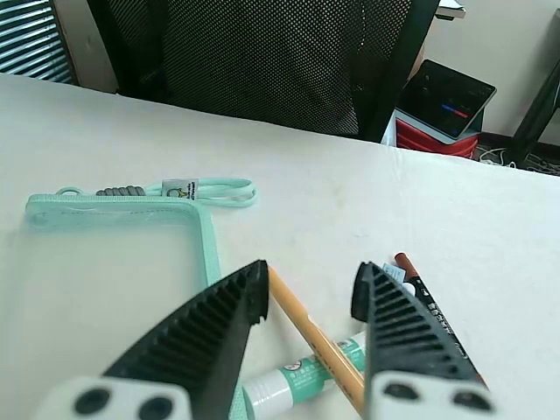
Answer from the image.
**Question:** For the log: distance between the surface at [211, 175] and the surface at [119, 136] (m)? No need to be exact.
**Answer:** I'd say 0.10 meters.

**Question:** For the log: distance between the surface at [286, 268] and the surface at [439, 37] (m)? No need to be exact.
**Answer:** I'd say 2.02 meters.

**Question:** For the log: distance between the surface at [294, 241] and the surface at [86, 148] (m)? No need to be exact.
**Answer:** I'd say 0.20 meters.

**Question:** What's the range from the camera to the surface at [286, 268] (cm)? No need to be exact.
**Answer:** Somewhere near 28 centimeters.

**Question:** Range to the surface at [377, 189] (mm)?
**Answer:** It's 371 millimeters away.

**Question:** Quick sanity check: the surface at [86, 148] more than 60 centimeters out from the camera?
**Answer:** Nope

